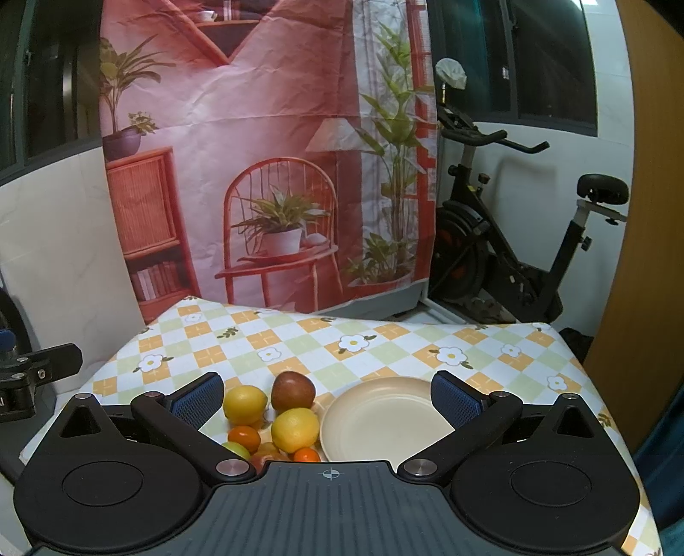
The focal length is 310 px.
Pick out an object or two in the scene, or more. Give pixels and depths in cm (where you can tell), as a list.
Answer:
- beige plate (376, 424): 36.8 cm
- checked tablecloth (385, 342): 53.0 cm
- red apple (293, 389): 36.7 cm
- exercise bike (501, 241): 110.0 cm
- green fruit (236, 449)
- wooden panel (641, 214)

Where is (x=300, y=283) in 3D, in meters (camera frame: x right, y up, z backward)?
(-0.112, 0.045, -1.062)

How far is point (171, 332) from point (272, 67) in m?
0.750

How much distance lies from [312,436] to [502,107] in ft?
5.341

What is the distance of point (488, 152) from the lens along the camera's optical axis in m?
1.272

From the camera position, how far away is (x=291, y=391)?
366 mm

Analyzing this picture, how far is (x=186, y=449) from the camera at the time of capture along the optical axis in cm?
6.2

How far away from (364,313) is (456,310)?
0.487 meters

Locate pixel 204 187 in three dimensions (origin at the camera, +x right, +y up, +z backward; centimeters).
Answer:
(-35.2, 29.5, -77.9)

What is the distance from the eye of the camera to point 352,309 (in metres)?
1.221

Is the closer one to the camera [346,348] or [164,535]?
[164,535]

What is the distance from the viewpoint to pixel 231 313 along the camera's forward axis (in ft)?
2.081

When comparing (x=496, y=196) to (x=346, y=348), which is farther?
(x=496, y=196)

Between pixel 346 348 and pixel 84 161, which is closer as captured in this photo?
pixel 346 348

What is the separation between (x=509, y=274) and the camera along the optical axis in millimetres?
1041

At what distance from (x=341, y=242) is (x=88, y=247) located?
35.96 inches

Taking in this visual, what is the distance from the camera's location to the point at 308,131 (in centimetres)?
86.3

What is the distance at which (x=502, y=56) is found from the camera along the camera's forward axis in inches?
41.91
